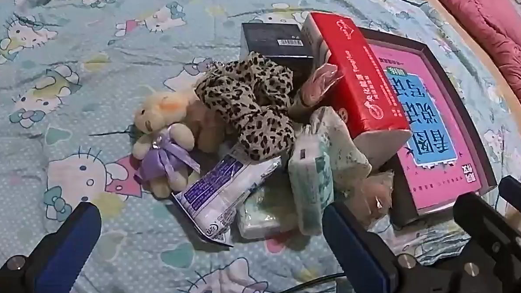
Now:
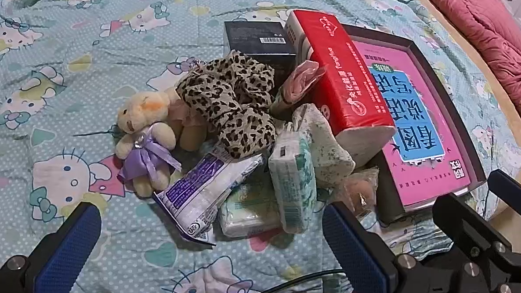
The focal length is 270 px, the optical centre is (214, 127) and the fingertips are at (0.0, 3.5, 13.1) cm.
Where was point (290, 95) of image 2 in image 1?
[309, 97]
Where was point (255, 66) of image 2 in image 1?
[273, 69]
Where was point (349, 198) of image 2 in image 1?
[365, 201]
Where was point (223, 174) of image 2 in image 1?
[242, 175]
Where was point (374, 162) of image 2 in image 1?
[390, 166]
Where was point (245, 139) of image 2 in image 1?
[265, 141]
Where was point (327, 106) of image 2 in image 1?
[345, 110]
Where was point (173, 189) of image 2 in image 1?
[191, 190]
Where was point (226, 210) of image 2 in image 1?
[245, 211]
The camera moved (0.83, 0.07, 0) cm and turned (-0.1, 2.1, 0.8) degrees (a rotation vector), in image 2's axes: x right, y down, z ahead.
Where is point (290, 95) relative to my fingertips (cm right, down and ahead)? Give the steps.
In image 1: (309, 97)
Lens distortion: small
With the camera's turn undone = (309, 97) rotated by (0.1, -2.1, -0.8) degrees = (298, 96)
Shift in x = 298 − 290 = 8 px, too small to triangulate
Estimated depth ≈ 22.7 cm
Right of the camera ≈ 6.6 cm
Down from the camera ≈ -2.8 cm
Offset = (right, down, depth) − fingertips = (6.6, -2.8, 22.7) − (0.0, 3.5, 13.1) = (6.6, -6.3, 9.6) cm
Would closing now pinch that exact spot? no
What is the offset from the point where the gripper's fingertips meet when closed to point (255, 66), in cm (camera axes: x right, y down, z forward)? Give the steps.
In image 1: (273, 69)
Lens distortion: small
With the camera's turn undone = (273, 69) rotated by (0.1, -2.1, -0.8) degrees = (262, 68)
Shift in x = 262 − 255 = 7 px, too small to triangulate
Estimated depth ≈ 25.4 cm
Right of the camera = (x − centre x) × depth ÷ focal length = (255 − 214) × 25.4 ÷ 270 = 3.9 cm
Down from the camera = (y − centre y) × depth ÷ focal length = (66 − 127) × 25.4 ÷ 270 = -5.7 cm
Offset = (right, down, depth) − fingertips = (3.9, -5.7, 25.4) − (0.0, 3.5, 13.1) = (3.9, -9.2, 12.3) cm
Would closing now pinch that exact spot? no
